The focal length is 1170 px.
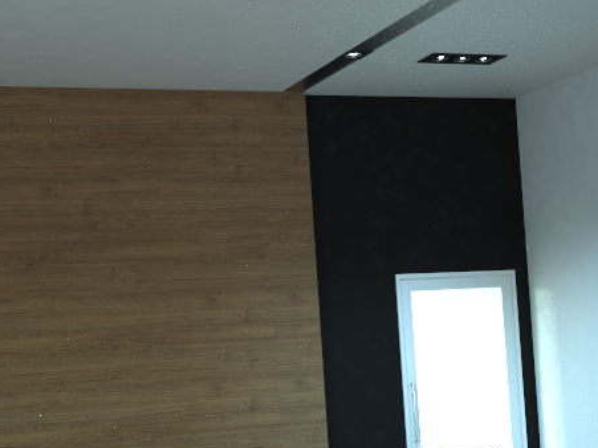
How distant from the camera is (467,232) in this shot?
10.6m

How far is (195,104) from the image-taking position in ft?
31.5

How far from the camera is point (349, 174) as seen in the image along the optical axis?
33.5 feet

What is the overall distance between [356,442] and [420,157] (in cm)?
256

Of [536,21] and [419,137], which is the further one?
[419,137]

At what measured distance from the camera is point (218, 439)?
9.29 metres

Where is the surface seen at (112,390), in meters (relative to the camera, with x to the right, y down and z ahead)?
(-1.45, 1.29, 8.99)

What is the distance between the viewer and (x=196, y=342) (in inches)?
367

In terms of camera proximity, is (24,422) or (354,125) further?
(354,125)

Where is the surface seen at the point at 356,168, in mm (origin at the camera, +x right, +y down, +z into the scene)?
(479, -463, 10244)

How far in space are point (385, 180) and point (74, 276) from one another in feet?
9.55

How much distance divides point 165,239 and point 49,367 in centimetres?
139

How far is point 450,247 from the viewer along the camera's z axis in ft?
34.5

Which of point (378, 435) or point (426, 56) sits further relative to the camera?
point (378, 435)

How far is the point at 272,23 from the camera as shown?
798 cm

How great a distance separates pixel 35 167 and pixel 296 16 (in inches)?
97.0

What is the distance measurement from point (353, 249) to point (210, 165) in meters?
1.48

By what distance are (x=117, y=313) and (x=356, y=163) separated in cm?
253

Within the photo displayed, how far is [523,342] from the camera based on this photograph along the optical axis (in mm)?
10701

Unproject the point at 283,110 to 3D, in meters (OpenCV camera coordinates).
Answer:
(-0.14, -0.93, 9.92)

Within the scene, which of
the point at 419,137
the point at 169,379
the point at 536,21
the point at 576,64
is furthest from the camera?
the point at 419,137

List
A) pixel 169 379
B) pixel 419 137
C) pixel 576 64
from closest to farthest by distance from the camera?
pixel 169 379, pixel 576 64, pixel 419 137

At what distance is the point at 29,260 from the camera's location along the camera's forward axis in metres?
8.87
